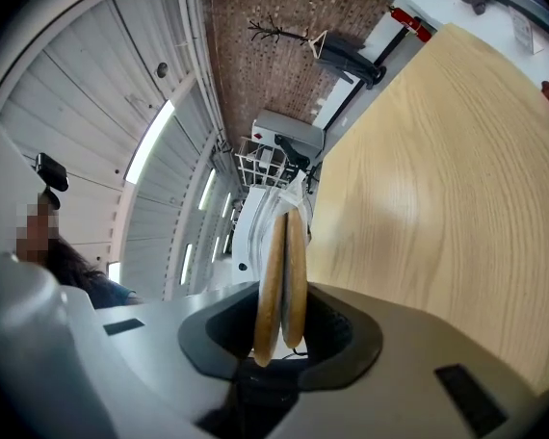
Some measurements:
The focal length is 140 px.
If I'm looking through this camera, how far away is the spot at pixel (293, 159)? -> Seen from the camera, the spot at pixel (293, 159) lies at a depth of 257.2 centimetres.
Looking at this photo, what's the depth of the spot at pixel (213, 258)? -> Measured from the camera, the spot at pixel (213, 258) is 445.8 centimetres away.
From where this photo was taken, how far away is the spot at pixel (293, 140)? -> The z-distance from the camera to the spot at pixel (293, 140) is 267.5 centimetres.
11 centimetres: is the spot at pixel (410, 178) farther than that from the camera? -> yes
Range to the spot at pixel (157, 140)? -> The spot at pixel (157, 140) lies at roughly 153.0 centimetres from the camera.
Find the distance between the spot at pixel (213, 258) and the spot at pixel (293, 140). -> The actual distance between the spot at pixel (213, 258) and the spot at pixel (293, 140) is close to 408.6 centimetres.
